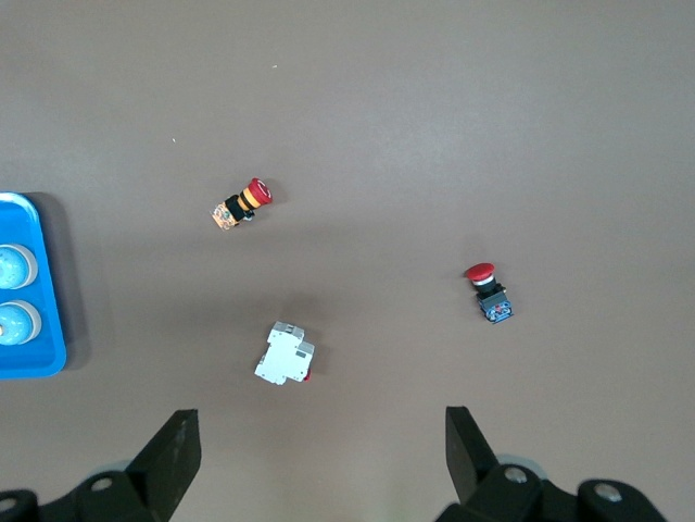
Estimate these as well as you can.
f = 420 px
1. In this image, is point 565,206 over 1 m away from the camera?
no
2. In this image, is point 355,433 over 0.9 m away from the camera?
no
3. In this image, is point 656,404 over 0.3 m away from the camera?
yes
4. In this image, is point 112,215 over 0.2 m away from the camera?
yes
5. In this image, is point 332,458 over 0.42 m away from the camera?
yes
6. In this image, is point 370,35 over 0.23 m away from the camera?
yes
